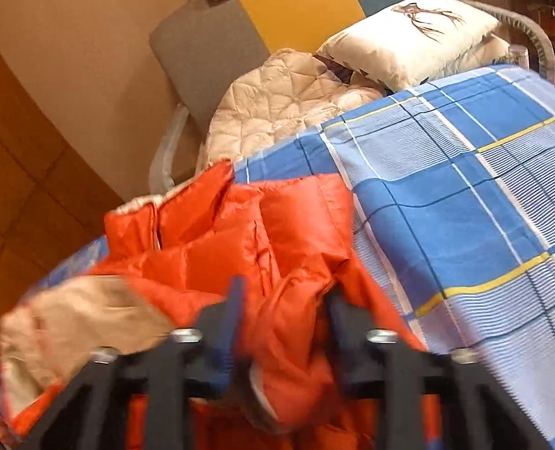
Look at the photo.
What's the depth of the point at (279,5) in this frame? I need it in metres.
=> Around 0.764 metres.
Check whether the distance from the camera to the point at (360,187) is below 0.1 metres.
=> No.
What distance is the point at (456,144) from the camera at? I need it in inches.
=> Around 11.8 inches.
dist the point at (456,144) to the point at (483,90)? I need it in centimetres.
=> Around 15.9 centimetres.
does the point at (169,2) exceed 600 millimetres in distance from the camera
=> Yes.
